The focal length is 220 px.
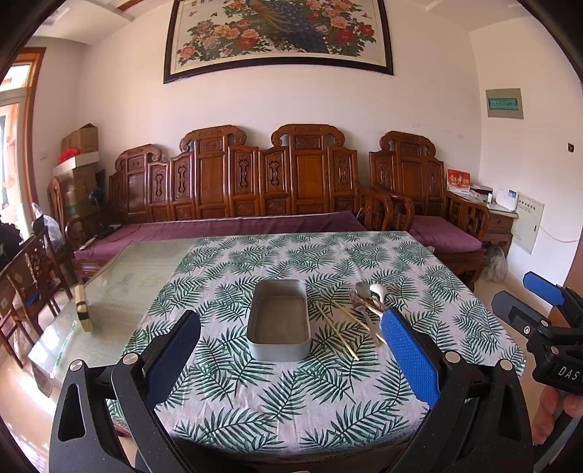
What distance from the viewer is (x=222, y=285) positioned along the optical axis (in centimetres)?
63.1

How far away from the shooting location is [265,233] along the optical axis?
4.194 feet

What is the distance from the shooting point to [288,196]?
61.21 inches

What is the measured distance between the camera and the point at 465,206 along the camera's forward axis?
4.135ft

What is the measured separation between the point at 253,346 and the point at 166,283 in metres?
0.42

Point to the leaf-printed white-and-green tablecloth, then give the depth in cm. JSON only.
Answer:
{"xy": [277, 396], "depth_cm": 32.6}

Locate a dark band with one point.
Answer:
[83, 316]

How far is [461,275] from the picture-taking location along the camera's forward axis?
1159 mm

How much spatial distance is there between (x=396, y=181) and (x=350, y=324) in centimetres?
141.8

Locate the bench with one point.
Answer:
(130,236)

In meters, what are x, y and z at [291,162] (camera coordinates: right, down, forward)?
(0.003, -0.601, 1.506)

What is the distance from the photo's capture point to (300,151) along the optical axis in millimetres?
1489

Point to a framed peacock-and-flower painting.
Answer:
(280, 35)

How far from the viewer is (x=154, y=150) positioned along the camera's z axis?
1435 millimetres

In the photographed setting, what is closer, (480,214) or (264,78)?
(480,214)

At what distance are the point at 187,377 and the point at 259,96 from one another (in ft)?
5.56

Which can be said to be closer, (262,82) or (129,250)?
(129,250)

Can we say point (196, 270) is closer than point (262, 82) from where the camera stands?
Yes

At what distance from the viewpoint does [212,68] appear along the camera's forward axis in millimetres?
1218

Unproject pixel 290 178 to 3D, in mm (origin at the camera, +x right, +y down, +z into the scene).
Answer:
(-7, -489, 1530)

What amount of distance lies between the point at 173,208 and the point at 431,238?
1.80 metres
